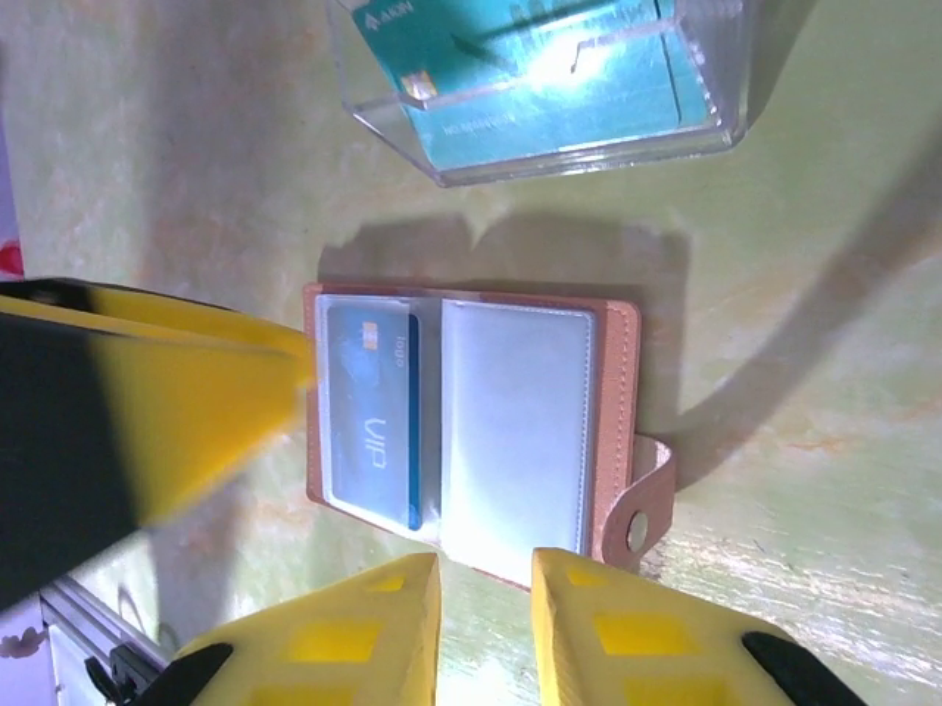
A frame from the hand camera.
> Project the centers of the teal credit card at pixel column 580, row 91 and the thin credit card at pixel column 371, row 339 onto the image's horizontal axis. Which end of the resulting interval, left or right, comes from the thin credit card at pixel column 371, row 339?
left
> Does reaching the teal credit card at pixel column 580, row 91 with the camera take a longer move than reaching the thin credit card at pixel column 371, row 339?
no
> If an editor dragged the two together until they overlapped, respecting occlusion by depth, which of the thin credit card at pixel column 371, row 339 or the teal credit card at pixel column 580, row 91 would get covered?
the thin credit card
